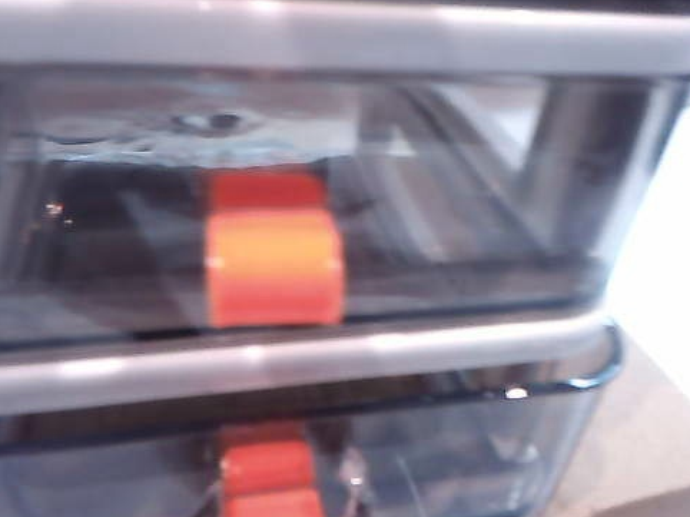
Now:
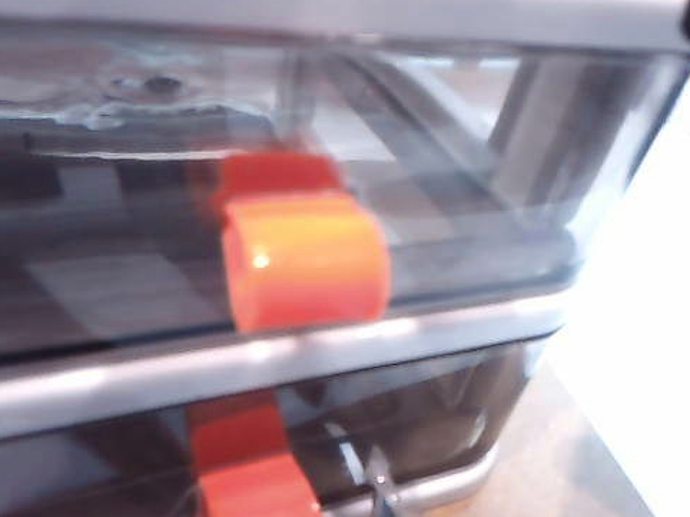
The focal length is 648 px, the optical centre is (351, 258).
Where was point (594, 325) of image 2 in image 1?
[637, 300]
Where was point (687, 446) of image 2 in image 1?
out of view
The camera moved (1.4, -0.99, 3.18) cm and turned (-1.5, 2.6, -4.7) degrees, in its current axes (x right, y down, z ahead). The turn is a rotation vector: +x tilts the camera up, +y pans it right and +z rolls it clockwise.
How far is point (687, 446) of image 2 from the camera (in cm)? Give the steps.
Match in image 1: out of view, so can't triangulate
Depth by eye ~ 29.7 cm
